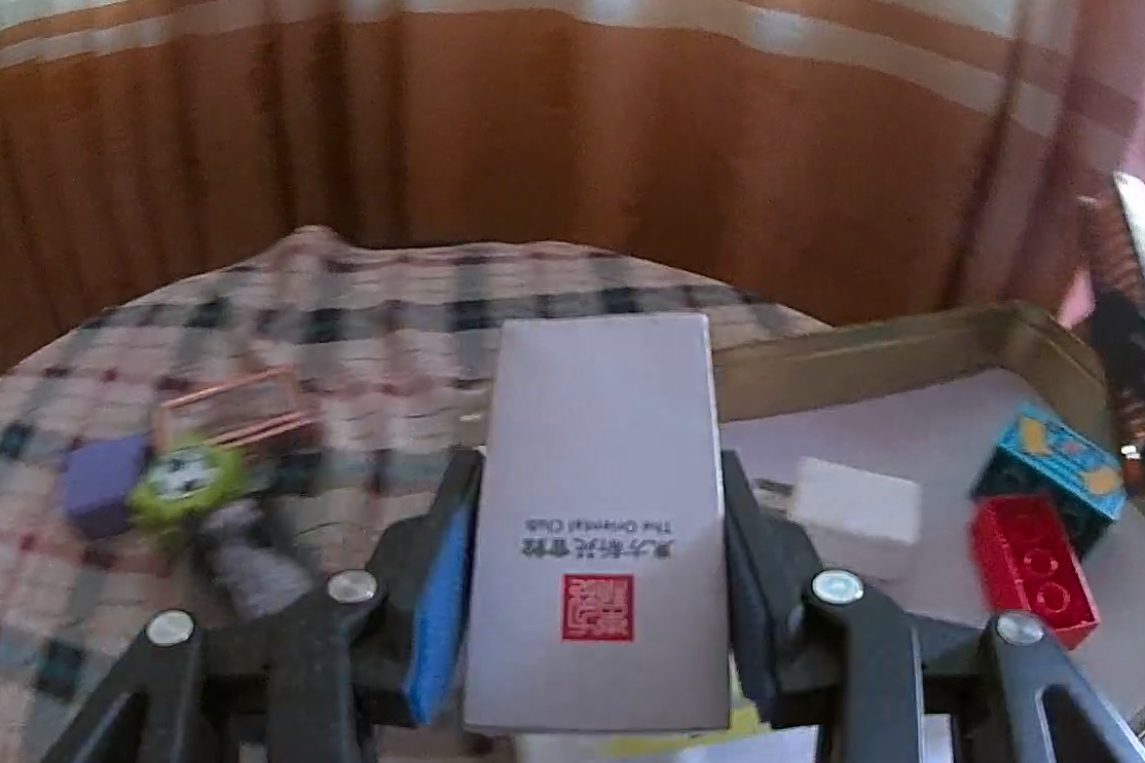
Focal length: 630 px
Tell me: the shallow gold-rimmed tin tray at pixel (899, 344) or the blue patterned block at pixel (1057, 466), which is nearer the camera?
The blue patterned block

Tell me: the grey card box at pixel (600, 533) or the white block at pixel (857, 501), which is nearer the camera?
The grey card box

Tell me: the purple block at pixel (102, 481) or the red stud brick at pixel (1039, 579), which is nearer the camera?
The red stud brick

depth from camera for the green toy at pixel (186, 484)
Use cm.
18.5 cm

